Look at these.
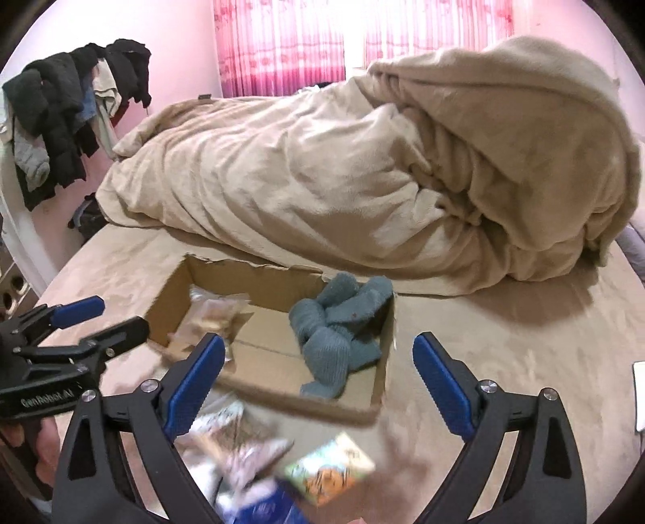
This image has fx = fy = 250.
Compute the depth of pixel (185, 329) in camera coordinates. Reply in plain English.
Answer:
About 26.7 centimeters.
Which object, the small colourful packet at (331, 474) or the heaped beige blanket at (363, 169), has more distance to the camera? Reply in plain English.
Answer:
Farther: the heaped beige blanket
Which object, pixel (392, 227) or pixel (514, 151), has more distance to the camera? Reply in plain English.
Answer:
Pixel (392, 227) is more distant.
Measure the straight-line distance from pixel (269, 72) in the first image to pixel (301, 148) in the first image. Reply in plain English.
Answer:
approx 254.0 centimeters
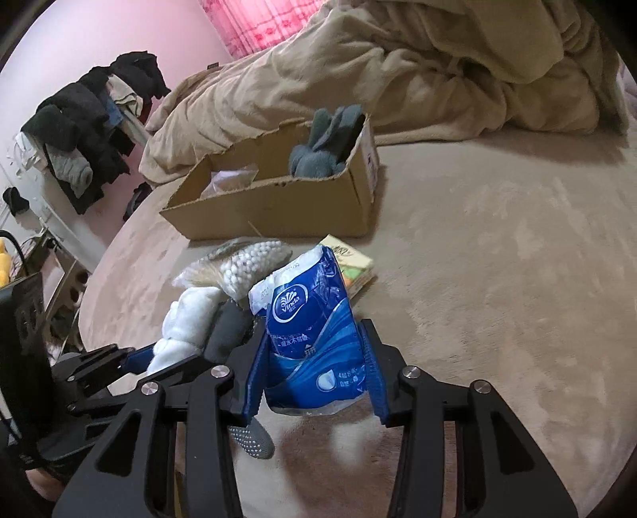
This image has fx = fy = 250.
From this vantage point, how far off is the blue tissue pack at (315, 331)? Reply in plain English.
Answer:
Close to 10.1 centimeters.
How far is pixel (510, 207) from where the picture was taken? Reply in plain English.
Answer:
Close to 16.7 centimeters.
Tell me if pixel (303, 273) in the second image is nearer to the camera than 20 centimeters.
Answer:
yep
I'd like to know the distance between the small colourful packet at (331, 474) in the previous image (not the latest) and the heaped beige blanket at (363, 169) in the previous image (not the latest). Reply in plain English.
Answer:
I'd say 30.0 centimeters.
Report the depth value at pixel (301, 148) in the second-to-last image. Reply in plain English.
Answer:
Pixel (301, 148) in the second-to-last image sits about 30.2 centimeters away.
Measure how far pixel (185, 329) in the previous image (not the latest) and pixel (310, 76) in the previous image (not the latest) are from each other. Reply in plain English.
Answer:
~259.7 centimeters
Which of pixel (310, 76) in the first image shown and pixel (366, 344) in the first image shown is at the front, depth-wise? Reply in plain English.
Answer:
That's pixel (366, 344) in the first image shown.
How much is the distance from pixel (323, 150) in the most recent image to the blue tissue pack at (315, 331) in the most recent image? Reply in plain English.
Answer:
Somewhere around 18.4 centimeters.
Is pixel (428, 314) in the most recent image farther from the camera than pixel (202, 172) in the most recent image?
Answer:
nope
